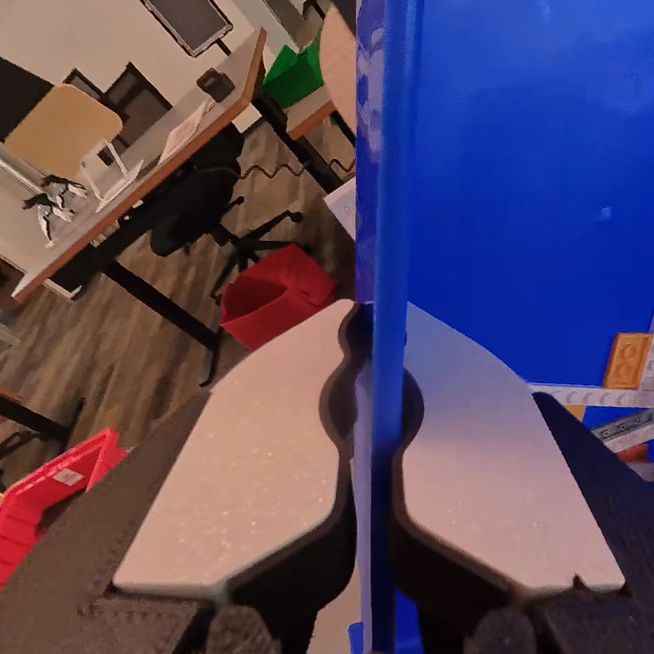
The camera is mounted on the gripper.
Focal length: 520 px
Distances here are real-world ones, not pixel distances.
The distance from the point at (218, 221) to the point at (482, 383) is 2.6 meters.
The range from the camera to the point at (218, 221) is 2.6 meters.
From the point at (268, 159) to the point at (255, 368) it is 4.1 meters.
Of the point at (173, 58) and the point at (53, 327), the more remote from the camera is the point at (53, 327).
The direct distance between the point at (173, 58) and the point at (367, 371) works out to 4.8 meters.
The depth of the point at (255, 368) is 0.1 meters.
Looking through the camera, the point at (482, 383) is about 0.1 meters away.
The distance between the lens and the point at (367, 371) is 0.1 meters.
